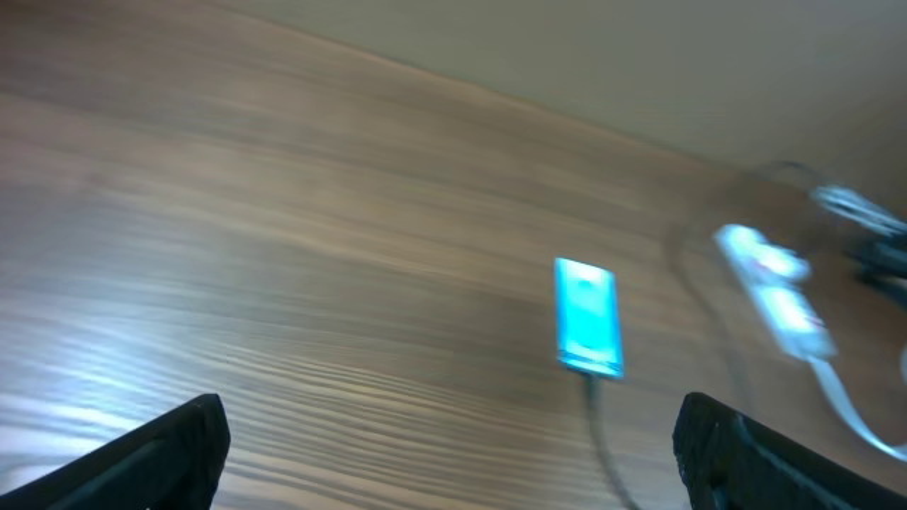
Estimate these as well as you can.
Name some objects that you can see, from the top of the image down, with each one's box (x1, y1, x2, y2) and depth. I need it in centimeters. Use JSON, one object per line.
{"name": "white power strip", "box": [716, 225, 907, 462], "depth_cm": 62.8}
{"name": "light blue rectangular device", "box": [554, 258, 624, 378], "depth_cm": 52.7}

